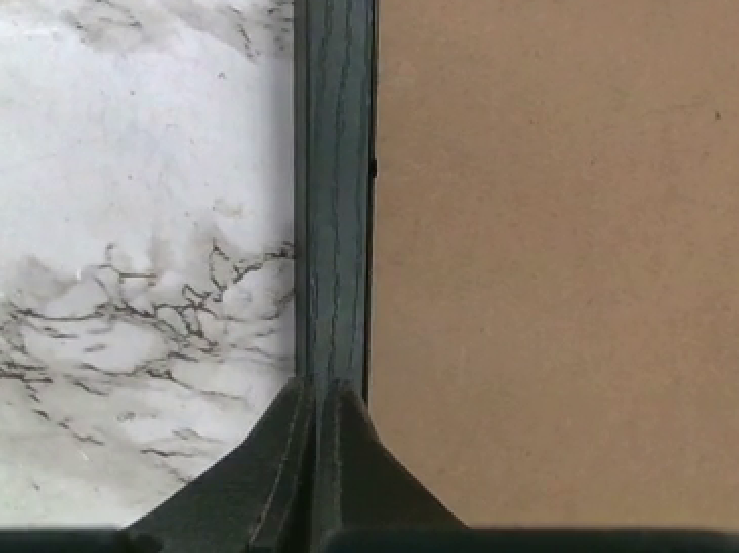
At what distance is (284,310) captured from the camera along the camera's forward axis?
0.671 ft

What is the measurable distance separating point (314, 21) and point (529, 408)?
0.12m

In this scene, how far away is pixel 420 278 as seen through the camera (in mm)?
205

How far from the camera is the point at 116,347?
0.641ft

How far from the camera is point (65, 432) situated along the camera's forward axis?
19.8 cm

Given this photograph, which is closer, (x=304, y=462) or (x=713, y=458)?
(x=304, y=462)

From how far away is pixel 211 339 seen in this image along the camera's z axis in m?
0.20

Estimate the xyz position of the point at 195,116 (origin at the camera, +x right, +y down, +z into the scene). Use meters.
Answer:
(-0.040, -0.037, 0.185)

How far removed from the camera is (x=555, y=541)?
3.3 cm

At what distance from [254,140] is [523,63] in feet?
0.22

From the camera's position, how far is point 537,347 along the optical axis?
220 mm

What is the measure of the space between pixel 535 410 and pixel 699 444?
6.1 centimetres

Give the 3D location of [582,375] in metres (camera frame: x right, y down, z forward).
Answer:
(0.061, 0.028, 0.227)

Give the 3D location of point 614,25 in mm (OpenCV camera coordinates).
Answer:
(61, -62, 199)

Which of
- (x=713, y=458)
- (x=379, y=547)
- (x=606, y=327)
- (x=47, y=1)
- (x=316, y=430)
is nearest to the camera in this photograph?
(x=379, y=547)

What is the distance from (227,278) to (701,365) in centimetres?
14.2

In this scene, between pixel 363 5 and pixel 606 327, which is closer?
pixel 363 5

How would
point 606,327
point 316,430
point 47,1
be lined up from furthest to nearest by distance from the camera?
point 606,327 > point 47,1 > point 316,430

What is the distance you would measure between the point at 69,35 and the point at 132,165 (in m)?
0.03

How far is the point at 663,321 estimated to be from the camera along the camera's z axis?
0.23 m

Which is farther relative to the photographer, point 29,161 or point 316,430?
point 29,161

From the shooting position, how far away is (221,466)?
0.10m
